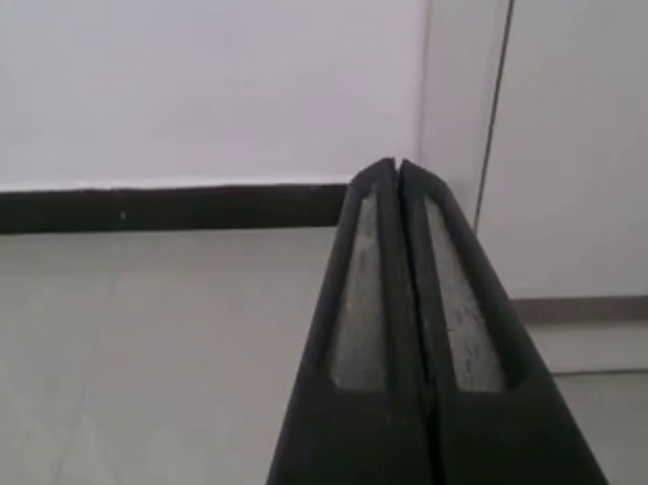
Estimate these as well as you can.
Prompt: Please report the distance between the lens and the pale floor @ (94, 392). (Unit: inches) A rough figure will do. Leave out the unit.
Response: 25

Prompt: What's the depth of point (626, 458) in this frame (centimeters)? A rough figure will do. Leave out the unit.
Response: 58

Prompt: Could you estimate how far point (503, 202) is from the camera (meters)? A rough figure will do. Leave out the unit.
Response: 0.48

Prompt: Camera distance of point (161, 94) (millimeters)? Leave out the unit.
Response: 655

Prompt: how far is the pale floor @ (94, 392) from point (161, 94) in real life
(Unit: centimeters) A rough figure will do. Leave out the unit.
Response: 28

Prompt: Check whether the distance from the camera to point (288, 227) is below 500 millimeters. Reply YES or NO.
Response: NO

